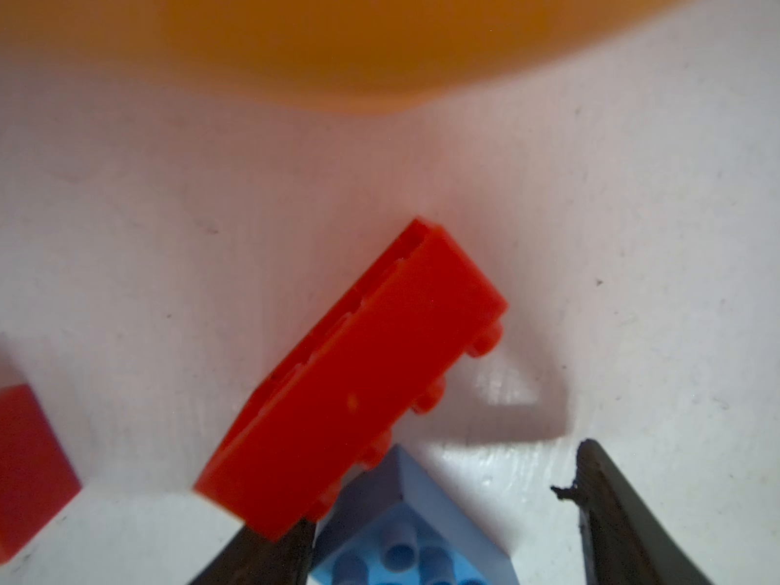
If x-coordinates increased from the right edge toward the left edge, would the red lego near (273, 459) have a lower x-coordinate than the blue brick near (396, 535)?
no
If you packed items into a bag while scanning the picture left to right, would the blue brick near (396, 535) go in after the red lego near (273, 459)?
yes
